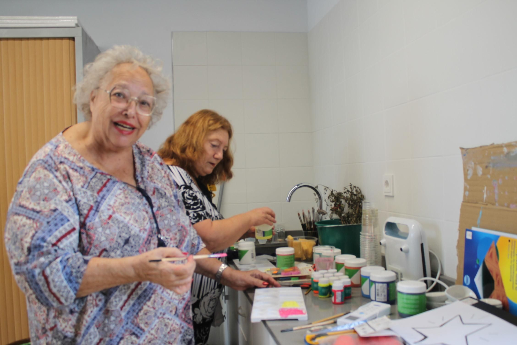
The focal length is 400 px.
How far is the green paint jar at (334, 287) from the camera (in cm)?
132.9
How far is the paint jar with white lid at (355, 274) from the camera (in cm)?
142.0
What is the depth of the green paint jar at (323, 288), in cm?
133.5
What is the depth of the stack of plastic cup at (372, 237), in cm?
159.0
